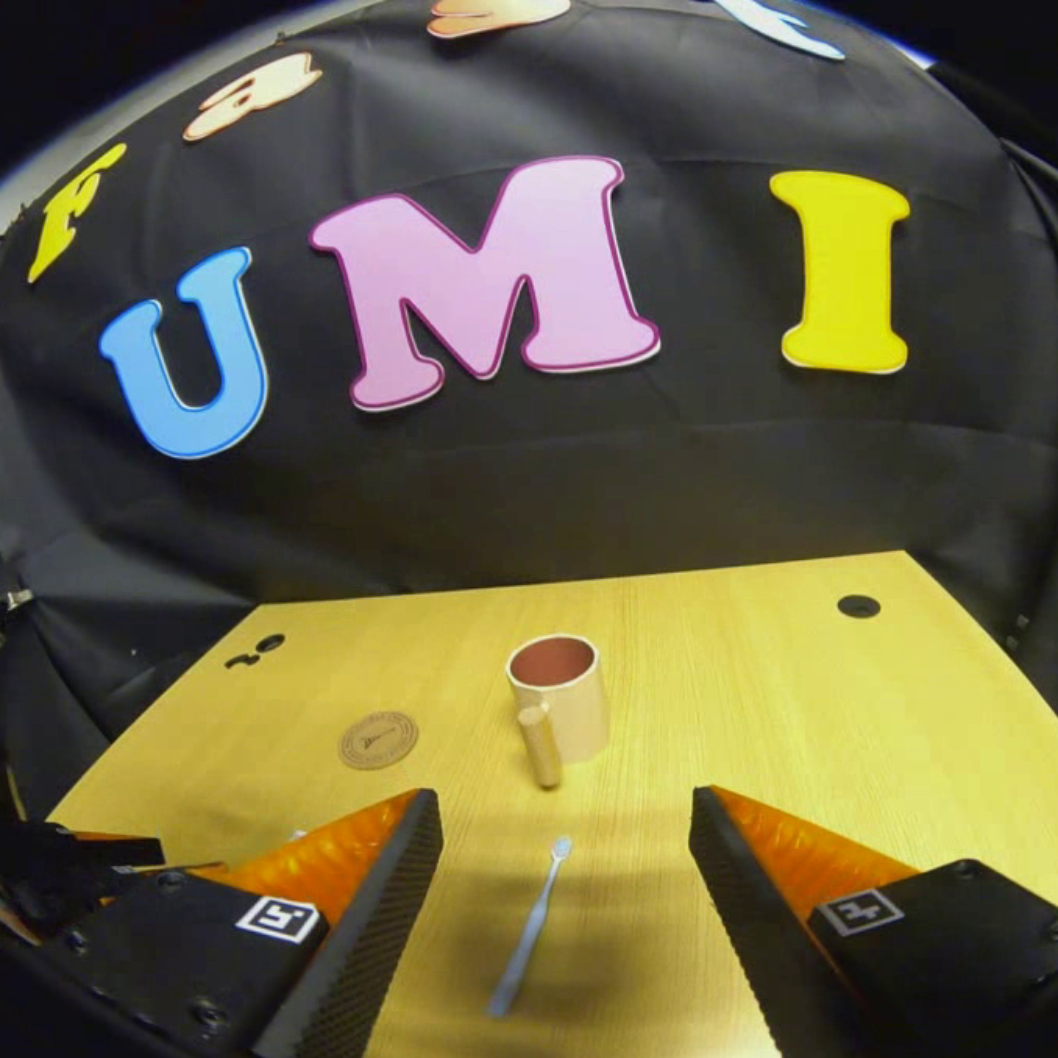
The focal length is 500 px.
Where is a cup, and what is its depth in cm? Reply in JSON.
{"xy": [551, 665], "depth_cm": 42.9}
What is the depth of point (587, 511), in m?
0.621
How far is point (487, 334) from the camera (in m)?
0.474
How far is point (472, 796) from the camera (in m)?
0.382
